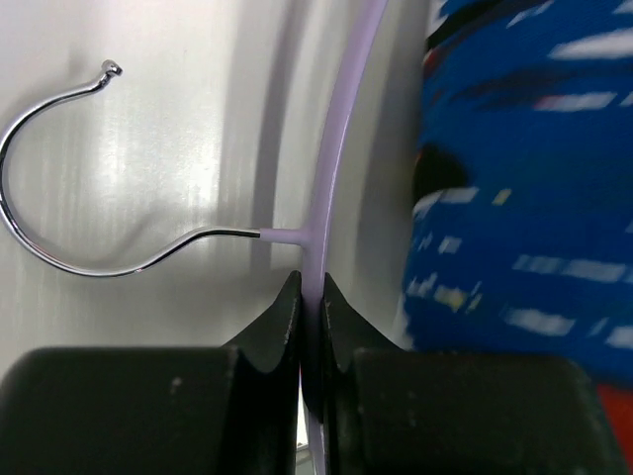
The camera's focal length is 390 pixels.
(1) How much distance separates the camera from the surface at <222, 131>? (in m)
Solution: Roughly 0.122 metres.
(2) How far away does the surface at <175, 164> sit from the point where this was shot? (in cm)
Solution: Roughly 11.5 centimetres.
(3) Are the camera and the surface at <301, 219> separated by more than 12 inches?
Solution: No.
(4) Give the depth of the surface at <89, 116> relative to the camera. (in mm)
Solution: Roughly 101 millimetres.
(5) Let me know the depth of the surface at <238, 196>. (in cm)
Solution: Roughly 12.8 centimetres.
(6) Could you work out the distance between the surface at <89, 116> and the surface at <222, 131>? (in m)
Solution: Roughly 0.037 metres.
